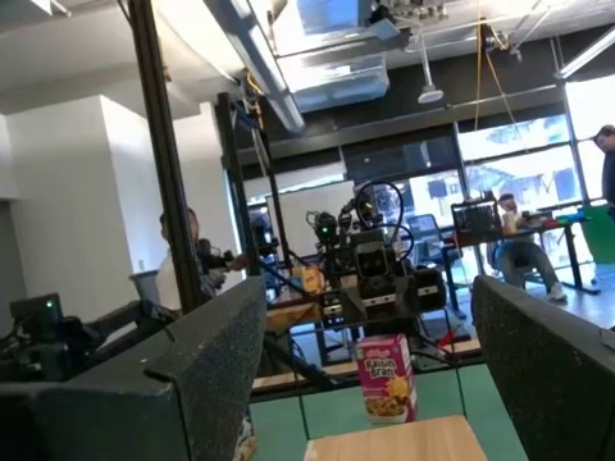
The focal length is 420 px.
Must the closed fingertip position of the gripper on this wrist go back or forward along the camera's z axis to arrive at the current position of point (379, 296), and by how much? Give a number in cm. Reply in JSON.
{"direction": "forward", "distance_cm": 48.5}

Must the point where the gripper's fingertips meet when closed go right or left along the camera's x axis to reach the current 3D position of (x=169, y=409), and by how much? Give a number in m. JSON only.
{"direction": "left", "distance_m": 0.038}

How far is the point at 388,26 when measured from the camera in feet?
11.218

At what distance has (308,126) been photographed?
471.0 centimetres

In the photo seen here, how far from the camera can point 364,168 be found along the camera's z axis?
466.0 cm

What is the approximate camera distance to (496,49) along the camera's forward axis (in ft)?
14.773

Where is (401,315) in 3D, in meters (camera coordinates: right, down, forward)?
(0.132, 0.119, 0.576)

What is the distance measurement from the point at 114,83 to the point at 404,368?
362.7cm

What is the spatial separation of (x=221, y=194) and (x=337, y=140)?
1569 millimetres

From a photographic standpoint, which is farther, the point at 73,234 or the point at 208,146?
the point at 208,146

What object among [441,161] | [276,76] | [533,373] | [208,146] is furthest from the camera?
[441,161]

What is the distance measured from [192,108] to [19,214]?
1698mm

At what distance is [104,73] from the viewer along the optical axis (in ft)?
11.462

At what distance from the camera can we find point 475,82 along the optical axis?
14.872ft

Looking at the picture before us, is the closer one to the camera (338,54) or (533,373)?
(533,373)

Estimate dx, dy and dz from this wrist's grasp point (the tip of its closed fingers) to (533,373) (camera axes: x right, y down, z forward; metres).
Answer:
(0.025, 0.009, -0.031)

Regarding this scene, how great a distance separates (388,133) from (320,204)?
3.637 feet

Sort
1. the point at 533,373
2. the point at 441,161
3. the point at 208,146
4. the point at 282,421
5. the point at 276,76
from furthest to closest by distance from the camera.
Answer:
the point at 441,161 > the point at 208,146 > the point at 276,76 > the point at 282,421 > the point at 533,373

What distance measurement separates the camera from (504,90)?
14.773ft

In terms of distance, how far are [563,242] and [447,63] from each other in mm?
2371

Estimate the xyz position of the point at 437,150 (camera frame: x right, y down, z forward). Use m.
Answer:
(1.457, -0.896, 4.571)

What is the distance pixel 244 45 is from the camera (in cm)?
262.4

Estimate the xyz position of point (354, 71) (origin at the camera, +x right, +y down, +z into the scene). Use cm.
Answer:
(45.0, -151.8, 394.3)

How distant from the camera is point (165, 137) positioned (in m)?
0.832

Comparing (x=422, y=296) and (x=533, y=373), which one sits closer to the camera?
(x=533, y=373)

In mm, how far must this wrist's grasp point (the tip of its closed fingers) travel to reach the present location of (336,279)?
520

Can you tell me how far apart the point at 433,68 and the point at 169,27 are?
2.832 m
